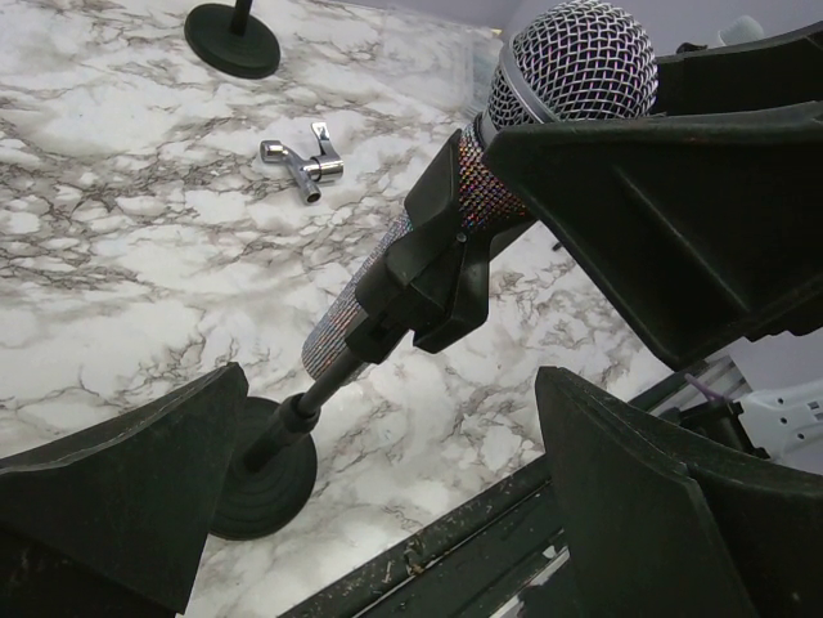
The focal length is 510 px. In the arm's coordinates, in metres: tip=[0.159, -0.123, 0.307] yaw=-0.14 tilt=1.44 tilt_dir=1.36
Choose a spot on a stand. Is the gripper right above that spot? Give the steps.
Stand: pixel (431, 276)
Spot straight below the gripper: (217, 525)
Offset right in the picture ≈ 0.005 m
Offset up in the picture ≈ 0.029 m
Picture right, in the arm's axes = (cos(yaw), sin(yaw)) = (cos(-0.14), sin(-0.14)) = (0.990, -0.140)
Picture up, in the arm's axes = (-sin(yaw), cos(yaw)) = (0.140, 0.990)
Move = offset right × picture right + offset up × picture up = 0.005 × (0.990, -0.140) + 0.029 × (0.140, 0.990) = (0.009, 0.028) m
Target = tip + move = (0.159, -0.123) + (0.009, 0.028) = (0.168, -0.095) m
Distance to move = √(0.009² + 0.028²) = 0.029 m
Lined up (within 0.02 m)? 0.029 ≥ 0.02, so no
